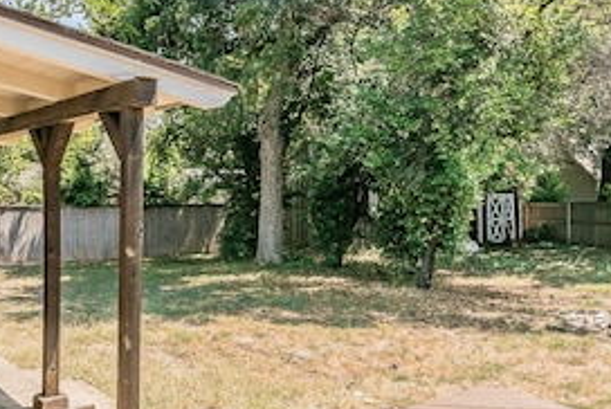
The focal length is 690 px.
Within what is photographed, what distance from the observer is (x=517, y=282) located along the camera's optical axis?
543 inches

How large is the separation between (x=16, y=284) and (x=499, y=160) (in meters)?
8.84

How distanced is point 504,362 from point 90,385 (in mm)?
4307

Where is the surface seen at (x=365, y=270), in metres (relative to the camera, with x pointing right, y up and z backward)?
(1.15, -1.38, -14.76)

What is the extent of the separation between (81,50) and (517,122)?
8710 millimetres

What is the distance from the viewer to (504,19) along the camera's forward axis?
10.7 m

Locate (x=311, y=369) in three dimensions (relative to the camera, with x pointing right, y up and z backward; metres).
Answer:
(0.02, -1.67, -7.08)

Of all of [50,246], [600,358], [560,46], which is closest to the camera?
[50,246]

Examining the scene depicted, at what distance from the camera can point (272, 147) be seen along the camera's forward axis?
1548 centimetres

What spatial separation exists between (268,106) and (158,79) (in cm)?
1150

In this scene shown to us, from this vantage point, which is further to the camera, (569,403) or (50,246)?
(569,403)

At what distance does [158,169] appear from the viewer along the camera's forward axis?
60.9 ft

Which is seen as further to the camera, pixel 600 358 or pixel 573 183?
pixel 573 183

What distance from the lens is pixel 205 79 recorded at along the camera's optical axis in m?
3.99

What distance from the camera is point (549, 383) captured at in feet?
22.8

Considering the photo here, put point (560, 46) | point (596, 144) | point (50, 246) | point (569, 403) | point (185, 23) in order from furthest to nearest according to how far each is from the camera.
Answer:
1. point (596, 144)
2. point (185, 23)
3. point (560, 46)
4. point (569, 403)
5. point (50, 246)

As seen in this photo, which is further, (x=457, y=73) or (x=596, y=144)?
(x=596, y=144)

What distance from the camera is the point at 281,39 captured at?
45.4 ft

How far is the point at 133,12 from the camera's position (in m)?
15.1

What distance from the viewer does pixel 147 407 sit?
556 cm

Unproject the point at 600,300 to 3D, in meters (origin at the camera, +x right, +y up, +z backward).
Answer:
(4.58, -1.51, -11.81)

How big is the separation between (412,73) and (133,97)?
25.5 ft

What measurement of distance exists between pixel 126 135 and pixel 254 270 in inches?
445
